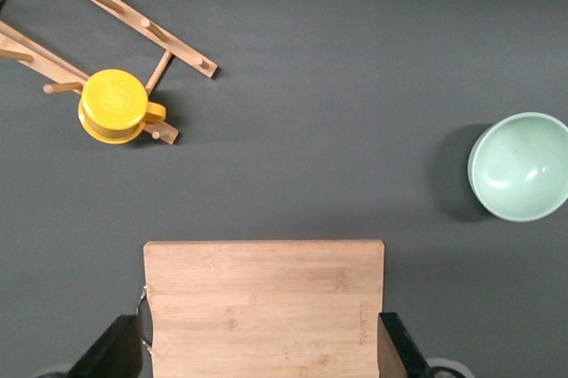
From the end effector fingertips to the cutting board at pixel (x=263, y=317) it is 43 cm.
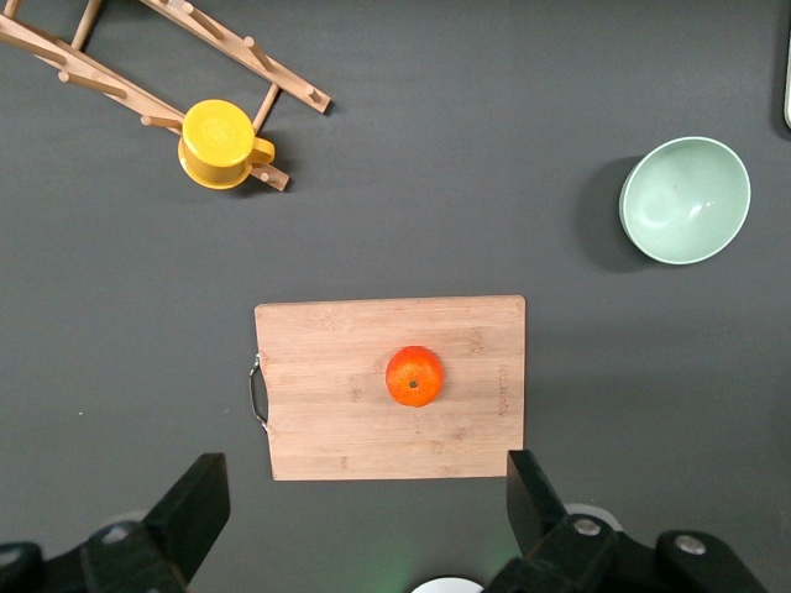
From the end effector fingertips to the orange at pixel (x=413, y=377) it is 37 cm.
